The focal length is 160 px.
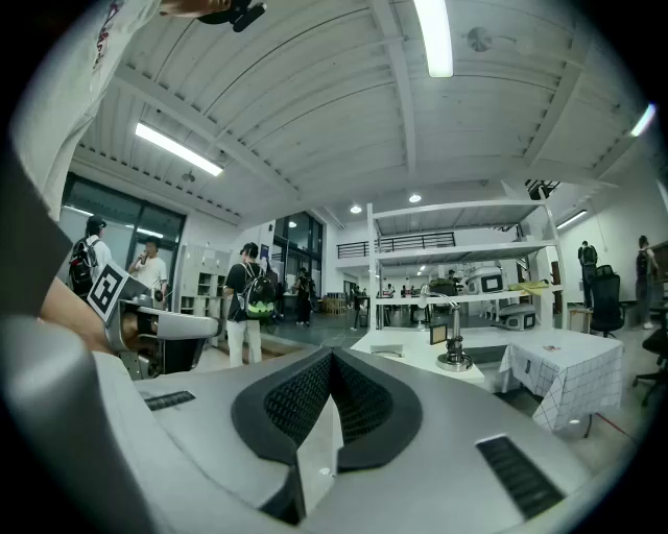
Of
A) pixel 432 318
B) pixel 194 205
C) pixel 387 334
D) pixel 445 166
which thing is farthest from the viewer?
pixel 432 318

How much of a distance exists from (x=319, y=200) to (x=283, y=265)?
3256 mm

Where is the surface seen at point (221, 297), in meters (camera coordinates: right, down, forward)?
(-2.102, 0.590, 2.563)

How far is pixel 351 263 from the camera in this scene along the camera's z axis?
258.00 inches

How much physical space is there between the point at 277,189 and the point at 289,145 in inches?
39.77

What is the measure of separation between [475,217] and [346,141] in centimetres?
174.7

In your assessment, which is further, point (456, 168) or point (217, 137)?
point (456, 168)

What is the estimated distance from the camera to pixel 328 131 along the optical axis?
4.963ft

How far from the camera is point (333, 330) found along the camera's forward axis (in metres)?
3.30

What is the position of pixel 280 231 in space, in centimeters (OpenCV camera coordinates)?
(-184.1, -121.6, 517.3)

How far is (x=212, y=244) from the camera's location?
2.88 metres

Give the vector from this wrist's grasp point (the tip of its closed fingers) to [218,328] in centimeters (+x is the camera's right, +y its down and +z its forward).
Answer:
(-14.0, 2.6, 6.1)

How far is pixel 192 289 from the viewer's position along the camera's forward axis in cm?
218.4

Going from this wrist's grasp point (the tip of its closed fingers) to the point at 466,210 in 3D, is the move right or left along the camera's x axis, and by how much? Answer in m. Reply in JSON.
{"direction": "right", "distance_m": 1.297}

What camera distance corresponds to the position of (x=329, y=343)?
2.40 meters

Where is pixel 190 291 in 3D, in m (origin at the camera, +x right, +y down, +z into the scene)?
(-2.476, 0.435, 2.146)

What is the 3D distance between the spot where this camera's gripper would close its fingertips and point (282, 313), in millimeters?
4796

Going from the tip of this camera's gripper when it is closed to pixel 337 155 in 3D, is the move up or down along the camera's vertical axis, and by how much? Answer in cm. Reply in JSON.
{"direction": "up", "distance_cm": 156.0}

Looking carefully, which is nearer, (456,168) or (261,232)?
(456,168)

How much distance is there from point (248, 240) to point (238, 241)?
318 millimetres

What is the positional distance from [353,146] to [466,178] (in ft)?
5.47

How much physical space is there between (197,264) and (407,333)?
3.28 m

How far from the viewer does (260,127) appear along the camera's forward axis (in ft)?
4.47

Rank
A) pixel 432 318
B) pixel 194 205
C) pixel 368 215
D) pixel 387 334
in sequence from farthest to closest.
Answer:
pixel 432 318
pixel 194 205
pixel 368 215
pixel 387 334

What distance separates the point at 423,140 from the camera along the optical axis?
1.49m

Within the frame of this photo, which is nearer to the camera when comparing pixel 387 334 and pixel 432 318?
pixel 387 334

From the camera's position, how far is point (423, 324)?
11.167ft
